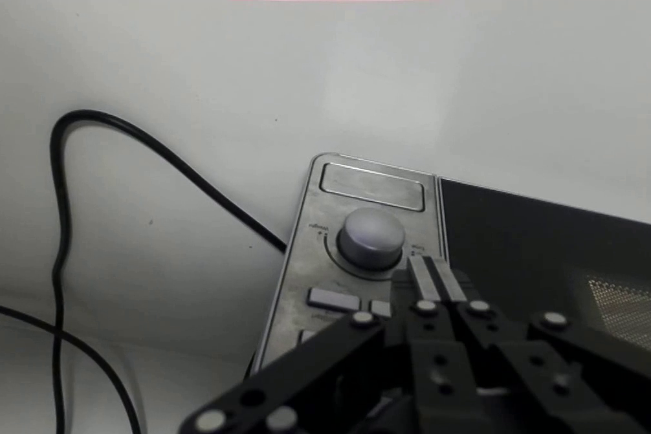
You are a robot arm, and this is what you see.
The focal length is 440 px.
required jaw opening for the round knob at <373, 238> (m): 0.031
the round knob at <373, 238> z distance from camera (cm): 20.8
